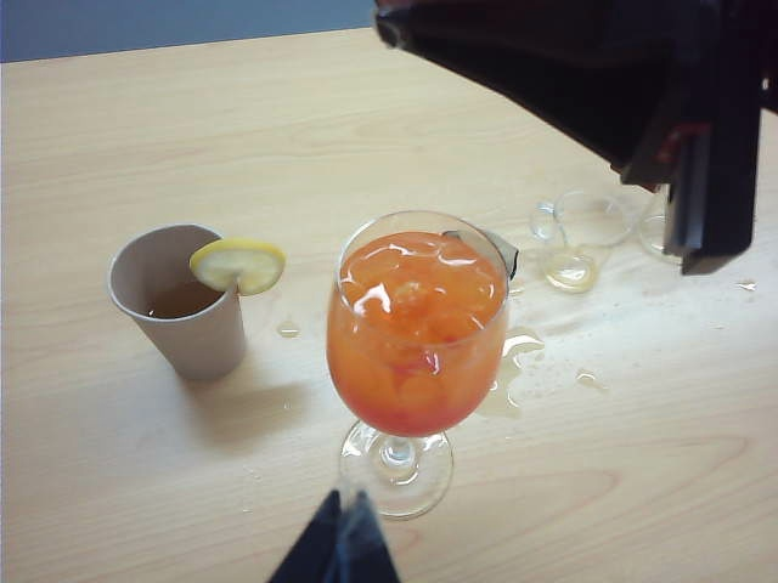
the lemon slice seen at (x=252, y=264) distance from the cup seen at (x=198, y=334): 5 centimetres.
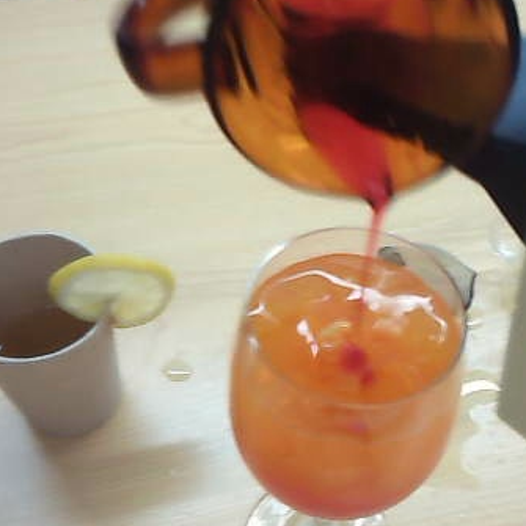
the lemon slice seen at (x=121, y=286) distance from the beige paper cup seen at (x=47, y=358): 4 centimetres.
